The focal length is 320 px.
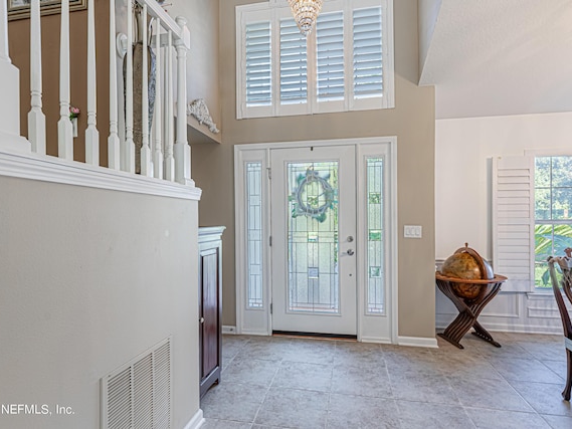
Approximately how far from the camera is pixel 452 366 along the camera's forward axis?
2.84 metres

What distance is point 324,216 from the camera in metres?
3.54

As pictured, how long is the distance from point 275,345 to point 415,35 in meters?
3.47

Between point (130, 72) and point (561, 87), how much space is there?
150 inches

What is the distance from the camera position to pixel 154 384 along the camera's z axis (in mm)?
1571

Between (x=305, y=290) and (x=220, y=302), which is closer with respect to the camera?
(x=220, y=302)

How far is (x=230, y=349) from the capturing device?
10.5 feet

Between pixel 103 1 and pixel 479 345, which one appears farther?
pixel 479 345

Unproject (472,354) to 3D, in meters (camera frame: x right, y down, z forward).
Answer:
(1.79, 1.34, 3.11)

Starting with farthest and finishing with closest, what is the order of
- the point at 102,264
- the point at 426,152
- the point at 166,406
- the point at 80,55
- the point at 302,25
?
1. the point at 426,152
2. the point at 302,25
3. the point at 80,55
4. the point at 166,406
5. the point at 102,264

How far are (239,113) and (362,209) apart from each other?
1.75m

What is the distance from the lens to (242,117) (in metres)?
3.66

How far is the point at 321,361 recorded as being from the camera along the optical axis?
115 inches

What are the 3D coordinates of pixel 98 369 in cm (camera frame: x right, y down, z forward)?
(-73, 60, 124)

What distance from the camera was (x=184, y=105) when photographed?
1.99m

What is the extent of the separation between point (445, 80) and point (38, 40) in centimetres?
324

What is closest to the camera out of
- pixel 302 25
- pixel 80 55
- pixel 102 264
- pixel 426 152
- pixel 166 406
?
pixel 102 264

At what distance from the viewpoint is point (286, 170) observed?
11.8 ft

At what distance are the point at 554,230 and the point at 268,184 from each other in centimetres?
334

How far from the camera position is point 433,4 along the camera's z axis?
2.45 m

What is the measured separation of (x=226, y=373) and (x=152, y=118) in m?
2.10

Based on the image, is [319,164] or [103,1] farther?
[319,164]

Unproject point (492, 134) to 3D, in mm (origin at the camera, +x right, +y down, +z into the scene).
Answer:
(2421, -946, 3807)
